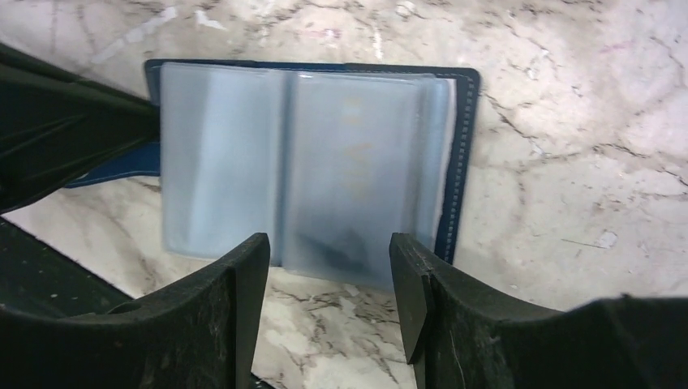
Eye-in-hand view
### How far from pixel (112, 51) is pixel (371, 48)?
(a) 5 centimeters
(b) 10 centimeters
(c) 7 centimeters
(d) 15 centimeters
d

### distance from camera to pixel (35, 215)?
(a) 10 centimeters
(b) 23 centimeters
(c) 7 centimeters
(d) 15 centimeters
b

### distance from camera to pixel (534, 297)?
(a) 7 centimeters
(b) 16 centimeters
b

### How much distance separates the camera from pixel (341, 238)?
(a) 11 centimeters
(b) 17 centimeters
b

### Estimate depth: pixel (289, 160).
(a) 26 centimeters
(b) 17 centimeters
b

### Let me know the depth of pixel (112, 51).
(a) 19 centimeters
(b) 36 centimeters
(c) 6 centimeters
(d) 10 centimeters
a

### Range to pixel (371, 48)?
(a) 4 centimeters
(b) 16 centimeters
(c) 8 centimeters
b

